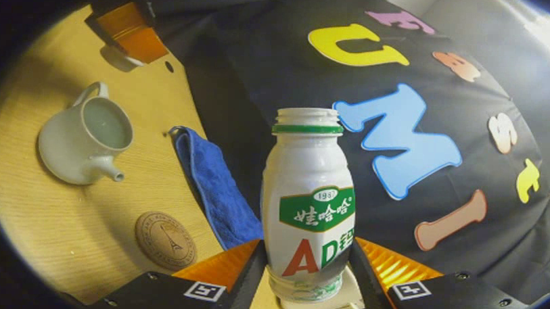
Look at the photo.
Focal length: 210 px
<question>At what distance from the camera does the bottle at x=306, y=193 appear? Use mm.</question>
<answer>About 103 mm</answer>
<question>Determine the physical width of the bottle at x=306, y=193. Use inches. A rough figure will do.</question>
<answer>About 2 in</answer>
